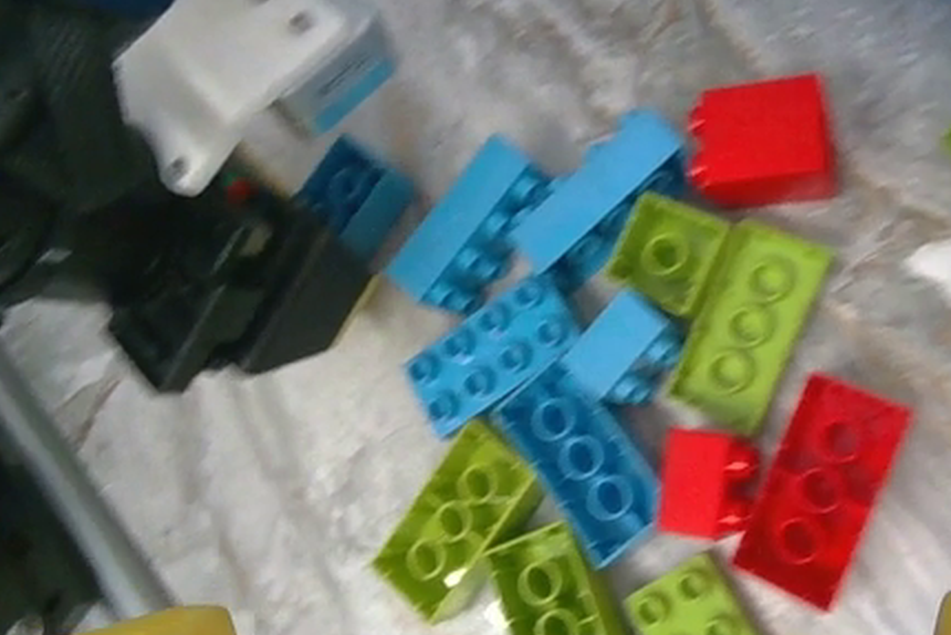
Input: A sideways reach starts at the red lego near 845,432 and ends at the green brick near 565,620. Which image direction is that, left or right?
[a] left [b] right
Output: a
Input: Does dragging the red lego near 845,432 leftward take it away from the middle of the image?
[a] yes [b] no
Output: b
